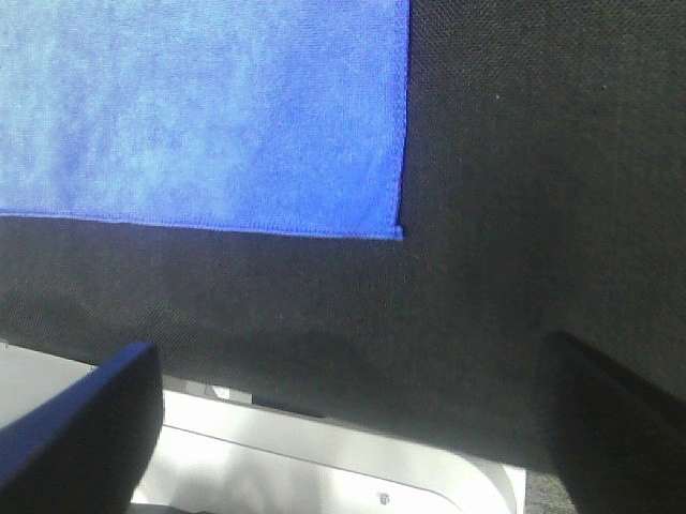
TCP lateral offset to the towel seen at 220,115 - left by 5.8 cm
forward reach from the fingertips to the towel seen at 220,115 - 17.1 cm
